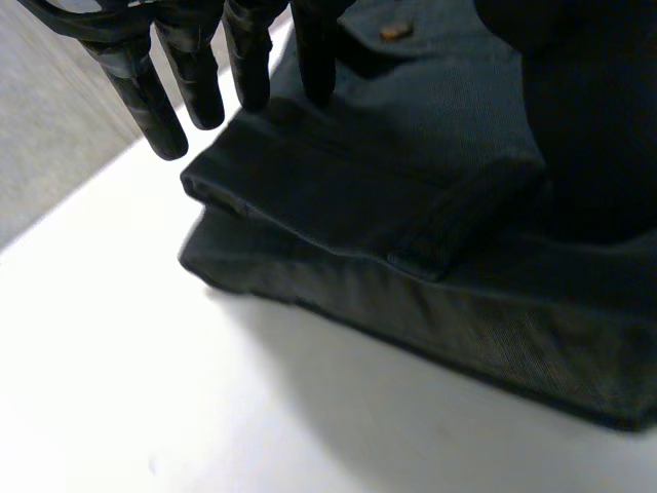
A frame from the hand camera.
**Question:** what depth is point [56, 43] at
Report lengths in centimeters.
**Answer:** Around 50.6 centimeters

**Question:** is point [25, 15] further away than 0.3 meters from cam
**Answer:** Yes

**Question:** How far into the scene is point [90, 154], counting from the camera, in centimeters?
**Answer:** Around 56.0 centimeters

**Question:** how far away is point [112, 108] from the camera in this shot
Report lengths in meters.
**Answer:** Around 0.561 meters

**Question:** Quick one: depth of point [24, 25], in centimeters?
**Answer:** Around 48.3 centimeters

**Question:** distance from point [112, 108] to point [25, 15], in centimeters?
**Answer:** Around 13.0 centimeters

